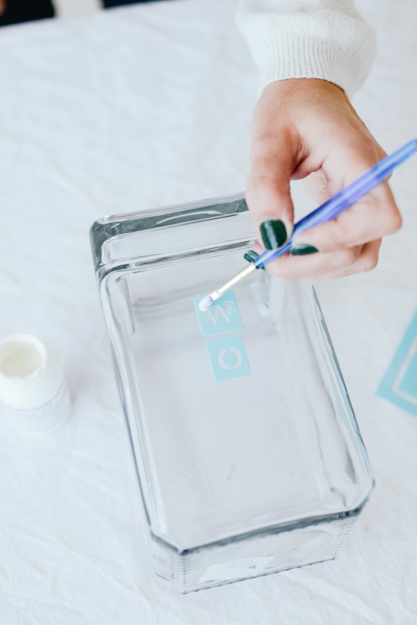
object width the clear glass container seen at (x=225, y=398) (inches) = 5
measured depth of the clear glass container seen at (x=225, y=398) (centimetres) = 60
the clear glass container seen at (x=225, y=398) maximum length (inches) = 10
